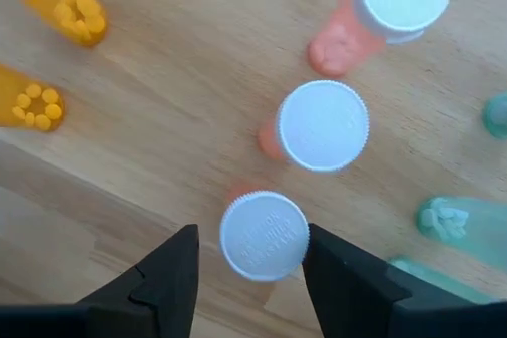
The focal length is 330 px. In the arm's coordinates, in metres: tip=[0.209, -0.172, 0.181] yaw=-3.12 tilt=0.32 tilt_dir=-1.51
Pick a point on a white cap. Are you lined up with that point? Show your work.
White cap: pixel (265, 227)
Going straight down, the gripper lands at: (255, 236)
Error right in the image ≈ 0.001 m
Error up in the image ≈ 0.006 m
Image right, in the arm's axes = (cos(yaw), sin(yaw)) = (cos(-3.12), sin(-3.12)) = (-1.000, -0.022)
Image up, in the arm's axes = (-sin(yaw), cos(yaw)) = (0.022, -1.000)
Move = error right × image right + error up × image up = 0.001 × (-1.000, -0.022) + 0.006 × (0.022, -1.000) = (-0.001, -0.006) m
New position = tip + move = (0.209, -0.172) + (-0.001, -0.006) = (0.208, -0.178) m
Distance to move = √((-0.001)² + (-0.006)²) = 0.006 m
Lined up (within 0.02 m)? 0.006 < 0.02, so yes
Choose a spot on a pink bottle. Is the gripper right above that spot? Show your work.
Pink bottle: pixel (370, 24)
Going straight down, the gripper lands at: (255, 236)
Error right in the image ≈ 0.032 m
Error up in the image ≈ 0.063 m
Image right, in the arm's axes = (cos(yaw), sin(yaw)) = (cos(-3.12), sin(-3.12)) = (-1.000, -0.022)
Image up, in the arm's axes = (-sin(yaw), cos(yaw)) = (0.022, -1.000)
Move = error right × image right + error up × image up = 0.032 × (-1.000, -0.022) + 0.063 × (0.022, -1.000) = (-0.031, -0.064) m
New position = tip + move = (0.209, -0.172) + (-0.031, -0.064) = (0.178, -0.236) m
Distance to move = √((-0.031)² + (-0.064)²) = 0.071 m
Lined up (within 0.02 m)? 0.071 ≥ 0.02, so no
